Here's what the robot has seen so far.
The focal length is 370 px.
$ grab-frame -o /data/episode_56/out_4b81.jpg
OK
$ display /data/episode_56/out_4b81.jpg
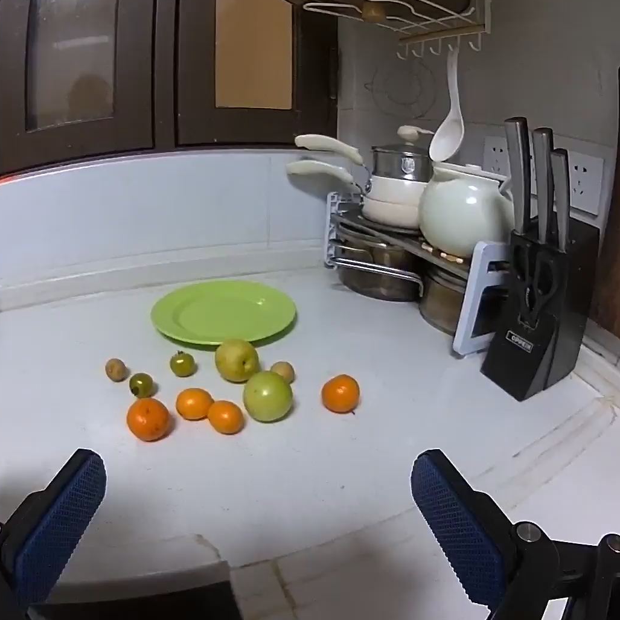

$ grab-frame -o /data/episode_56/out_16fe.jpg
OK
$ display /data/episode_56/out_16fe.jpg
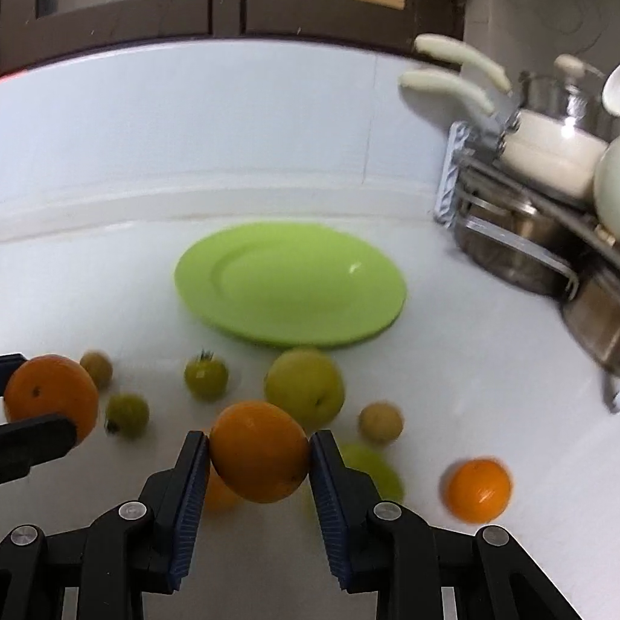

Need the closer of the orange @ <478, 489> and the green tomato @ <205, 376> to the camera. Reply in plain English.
The orange is nearer the lens.
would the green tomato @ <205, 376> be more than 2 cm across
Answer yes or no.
yes
